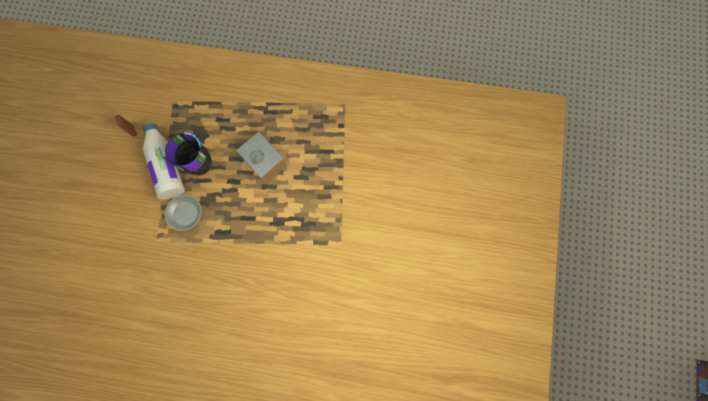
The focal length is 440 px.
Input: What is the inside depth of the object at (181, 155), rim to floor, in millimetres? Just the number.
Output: 86
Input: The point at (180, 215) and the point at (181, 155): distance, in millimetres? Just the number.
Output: 125
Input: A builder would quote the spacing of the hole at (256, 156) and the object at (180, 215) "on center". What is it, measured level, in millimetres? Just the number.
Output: 191
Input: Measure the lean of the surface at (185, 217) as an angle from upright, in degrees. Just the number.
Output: 90
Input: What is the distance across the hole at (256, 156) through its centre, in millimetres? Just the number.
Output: 30
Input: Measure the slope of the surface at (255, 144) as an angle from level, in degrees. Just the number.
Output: 0
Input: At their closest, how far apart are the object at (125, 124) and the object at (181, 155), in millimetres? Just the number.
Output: 122
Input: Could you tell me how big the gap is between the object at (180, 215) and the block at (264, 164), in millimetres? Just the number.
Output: 128
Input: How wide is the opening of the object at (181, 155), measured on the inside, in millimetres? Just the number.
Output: 65
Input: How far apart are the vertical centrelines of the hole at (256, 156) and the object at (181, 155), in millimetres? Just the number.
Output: 137
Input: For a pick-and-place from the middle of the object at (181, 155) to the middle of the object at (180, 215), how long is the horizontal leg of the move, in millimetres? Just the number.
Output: 113
